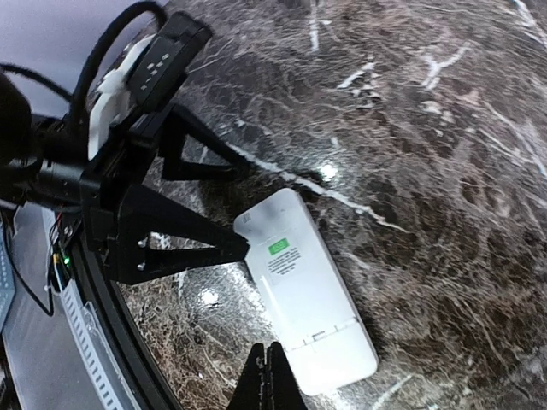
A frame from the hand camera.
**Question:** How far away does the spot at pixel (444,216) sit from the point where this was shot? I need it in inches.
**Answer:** Its depth is about 6.8 inches.

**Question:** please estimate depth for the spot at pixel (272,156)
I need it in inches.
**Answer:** 9.5 inches or so.

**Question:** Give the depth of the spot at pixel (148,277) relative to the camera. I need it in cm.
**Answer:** The depth is 16.3 centimetres.

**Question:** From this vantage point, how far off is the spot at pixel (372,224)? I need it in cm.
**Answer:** Roughly 19.3 centimetres from the viewpoint.

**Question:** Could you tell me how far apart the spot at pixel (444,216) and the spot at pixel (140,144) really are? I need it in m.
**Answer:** Close to 0.204 metres.

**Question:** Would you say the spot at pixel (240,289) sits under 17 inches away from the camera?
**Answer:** yes

